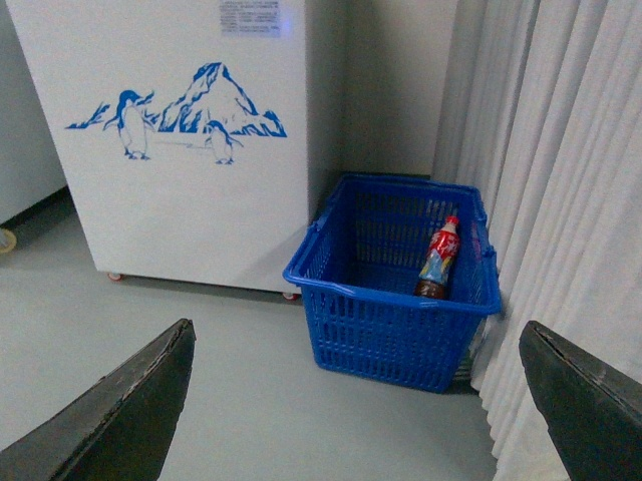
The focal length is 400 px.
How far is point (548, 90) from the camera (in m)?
0.461
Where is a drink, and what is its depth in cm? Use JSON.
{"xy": [438, 259], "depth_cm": 82.3}
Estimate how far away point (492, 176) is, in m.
0.702
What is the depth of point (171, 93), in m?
0.681
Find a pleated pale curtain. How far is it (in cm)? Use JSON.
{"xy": [561, 200], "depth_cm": 43.6}
